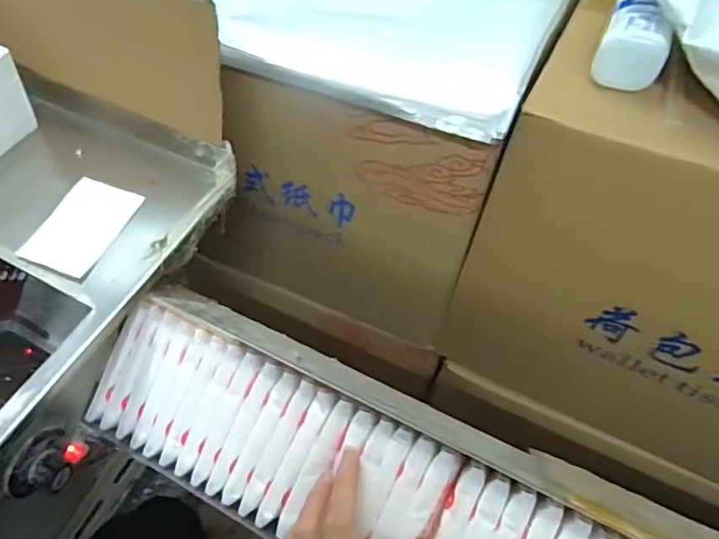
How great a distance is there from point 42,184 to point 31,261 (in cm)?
10.8

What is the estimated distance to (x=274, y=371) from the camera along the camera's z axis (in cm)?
43.9

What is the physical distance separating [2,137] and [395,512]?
1.556ft

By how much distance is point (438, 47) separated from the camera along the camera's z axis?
1.820 ft

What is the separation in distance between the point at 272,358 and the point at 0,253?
0.244 meters

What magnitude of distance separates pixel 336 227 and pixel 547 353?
0.322 metres

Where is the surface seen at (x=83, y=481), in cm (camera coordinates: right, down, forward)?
(-48.7, 37.4, 93.8)

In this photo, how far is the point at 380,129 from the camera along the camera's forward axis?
56.8 cm

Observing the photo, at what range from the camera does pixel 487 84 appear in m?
0.510

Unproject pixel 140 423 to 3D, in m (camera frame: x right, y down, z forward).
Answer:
(-0.185, 0.130, 0.459)

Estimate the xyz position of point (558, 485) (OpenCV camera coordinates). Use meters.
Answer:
(0.119, 0.137, 0.392)

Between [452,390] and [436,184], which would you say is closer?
[436,184]

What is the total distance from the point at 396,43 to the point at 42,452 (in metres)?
0.476

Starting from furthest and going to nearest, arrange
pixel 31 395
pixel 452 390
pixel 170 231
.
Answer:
pixel 452 390 → pixel 170 231 → pixel 31 395

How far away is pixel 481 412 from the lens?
0.806 meters

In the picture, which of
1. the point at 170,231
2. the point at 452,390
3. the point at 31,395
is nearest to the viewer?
the point at 31,395

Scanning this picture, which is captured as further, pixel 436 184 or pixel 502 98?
pixel 436 184

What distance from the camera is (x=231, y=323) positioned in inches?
18.43

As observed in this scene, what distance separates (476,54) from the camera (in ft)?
1.754

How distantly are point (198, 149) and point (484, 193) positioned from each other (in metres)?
0.271

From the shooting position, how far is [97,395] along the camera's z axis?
18.47 inches

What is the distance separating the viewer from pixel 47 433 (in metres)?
0.415
